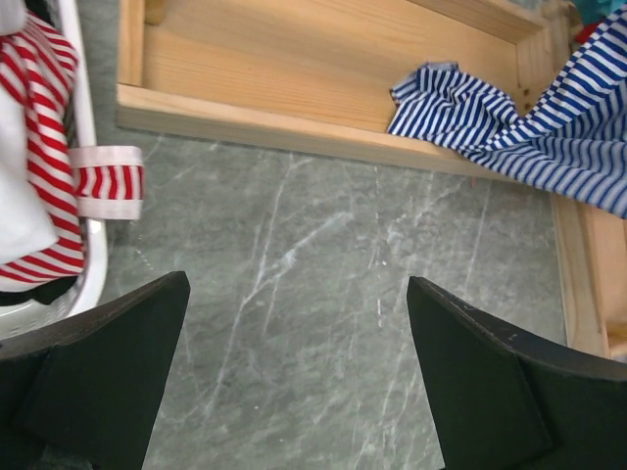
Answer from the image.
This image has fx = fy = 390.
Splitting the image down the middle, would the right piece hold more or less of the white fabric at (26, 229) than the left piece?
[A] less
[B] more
[A]
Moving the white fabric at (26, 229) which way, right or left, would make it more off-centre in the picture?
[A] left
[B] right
[A]
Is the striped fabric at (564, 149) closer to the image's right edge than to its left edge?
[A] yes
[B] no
[A]
